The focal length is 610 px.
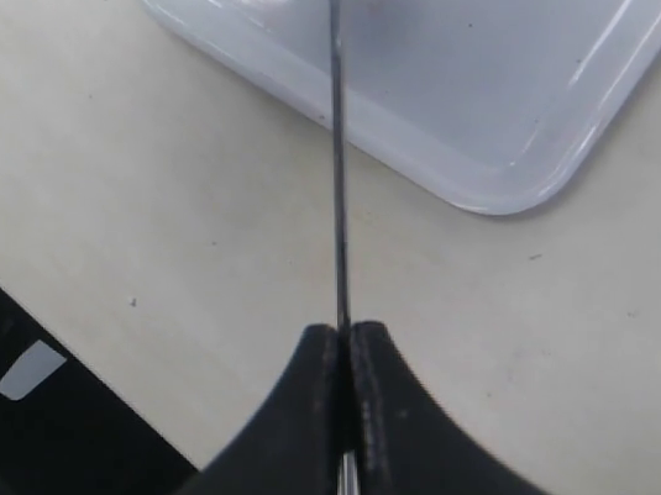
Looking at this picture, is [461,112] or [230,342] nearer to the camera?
[461,112]

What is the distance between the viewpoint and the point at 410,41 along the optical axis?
225mm

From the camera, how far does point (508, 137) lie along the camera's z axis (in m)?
0.22

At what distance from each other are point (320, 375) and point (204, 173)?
0.17 metres

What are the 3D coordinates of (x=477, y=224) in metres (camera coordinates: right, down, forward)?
(0.056, -0.009, 0.229)

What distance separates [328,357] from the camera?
0.10 meters

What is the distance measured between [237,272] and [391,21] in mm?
117

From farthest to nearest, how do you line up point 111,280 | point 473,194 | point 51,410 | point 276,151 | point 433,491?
point 51,410 → point 111,280 → point 276,151 → point 473,194 → point 433,491

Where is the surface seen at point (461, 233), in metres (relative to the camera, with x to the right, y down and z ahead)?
(0.050, -0.005, 0.231)

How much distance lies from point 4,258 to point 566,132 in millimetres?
241

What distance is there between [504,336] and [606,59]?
10.6 cm

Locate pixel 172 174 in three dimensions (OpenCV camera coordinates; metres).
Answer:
(-0.066, -0.030, 0.253)

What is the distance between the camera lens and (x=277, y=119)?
0.790 ft

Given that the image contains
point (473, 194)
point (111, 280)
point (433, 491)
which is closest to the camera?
point (433, 491)

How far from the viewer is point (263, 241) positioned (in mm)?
249

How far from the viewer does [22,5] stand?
258mm

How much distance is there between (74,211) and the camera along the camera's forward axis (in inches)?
10.45

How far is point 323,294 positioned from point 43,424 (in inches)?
10.70

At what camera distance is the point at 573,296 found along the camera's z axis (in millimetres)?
225

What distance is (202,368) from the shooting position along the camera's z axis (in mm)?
262

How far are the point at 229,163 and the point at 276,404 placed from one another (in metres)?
0.17

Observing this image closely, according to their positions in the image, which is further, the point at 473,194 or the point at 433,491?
the point at 473,194

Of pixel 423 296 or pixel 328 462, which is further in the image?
pixel 423 296
